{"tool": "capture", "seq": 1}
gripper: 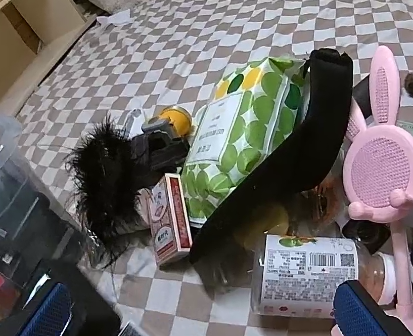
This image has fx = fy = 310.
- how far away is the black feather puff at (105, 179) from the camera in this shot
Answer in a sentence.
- The distance from the camera to the black feather puff at (105, 179) is 37.4 cm.
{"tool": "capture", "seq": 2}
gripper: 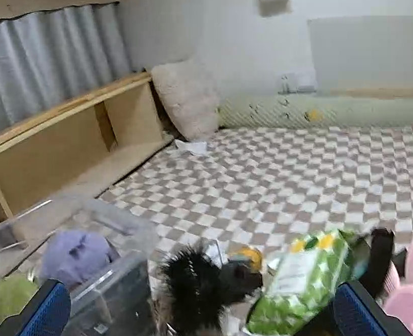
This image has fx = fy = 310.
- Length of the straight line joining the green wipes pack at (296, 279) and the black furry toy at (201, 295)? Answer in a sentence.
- A straight line from the green wipes pack at (296, 279) to the black furry toy at (201, 295) would be 14.9 cm long.
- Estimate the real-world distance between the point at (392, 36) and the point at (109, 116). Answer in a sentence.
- distance from the point at (392, 36) to the point at (109, 116) is roughly 118.6 cm
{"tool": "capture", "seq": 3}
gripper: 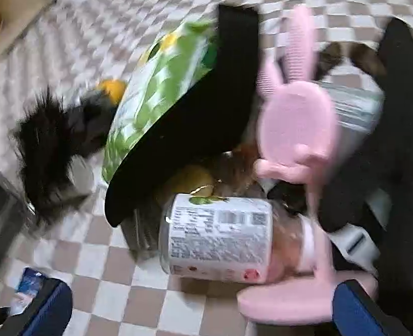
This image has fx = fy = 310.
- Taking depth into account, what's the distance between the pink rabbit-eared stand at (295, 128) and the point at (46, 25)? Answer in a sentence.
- In the real scene, the pink rabbit-eared stand at (295, 128) and the point at (46, 25) are separated by 87.6 cm, point to point.
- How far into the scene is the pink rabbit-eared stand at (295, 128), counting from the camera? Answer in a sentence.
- The camera is separated from the pink rabbit-eared stand at (295, 128) by 20.7 cm.
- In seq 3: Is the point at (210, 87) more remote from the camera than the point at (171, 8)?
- No.
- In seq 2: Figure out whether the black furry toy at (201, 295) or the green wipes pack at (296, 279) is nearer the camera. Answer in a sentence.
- Comparing the green wipes pack at (296, 279) and the black furry toy at (201, 295), the smaller distance from the camera belongs to the green wipes pack.
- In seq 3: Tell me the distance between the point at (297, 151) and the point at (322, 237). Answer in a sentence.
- The direct distance between the point at (297, 151) and the point at (322, 237) works out to 6.4 cm.
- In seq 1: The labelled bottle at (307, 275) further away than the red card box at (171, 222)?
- No.
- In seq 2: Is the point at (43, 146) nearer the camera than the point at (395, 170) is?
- No.
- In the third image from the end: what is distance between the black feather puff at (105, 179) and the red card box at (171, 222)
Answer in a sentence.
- The segment joining the black feather puff at (105, 179) and the red card box at (171, 222) has a length of 11.2 cm.
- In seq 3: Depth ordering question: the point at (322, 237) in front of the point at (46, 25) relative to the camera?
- Yes.
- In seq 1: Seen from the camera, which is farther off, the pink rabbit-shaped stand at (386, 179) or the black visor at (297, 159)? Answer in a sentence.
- Of the pink rabbit-shaped stand at (386, 179) and the black visor at (297, 159), the one with the larger depth is the black visor.
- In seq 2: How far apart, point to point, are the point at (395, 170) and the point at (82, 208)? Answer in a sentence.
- The estimated distance from the point at (82, 208) to the point at (395, 170) is 74.8 cm.
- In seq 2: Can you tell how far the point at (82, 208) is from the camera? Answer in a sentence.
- The distance between the camera and the point at (82, 208) comes out to 49.6 cm.
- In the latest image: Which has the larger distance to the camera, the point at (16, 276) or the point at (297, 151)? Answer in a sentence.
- Of the point at (16, 276) and the point at (297, 151), the one sitting further away is the point at (16, 276).
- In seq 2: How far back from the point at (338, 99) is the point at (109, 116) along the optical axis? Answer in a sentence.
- The depth of the point at (109, 116) exceeds that of the point at (338, 99) by 16.6 cm.
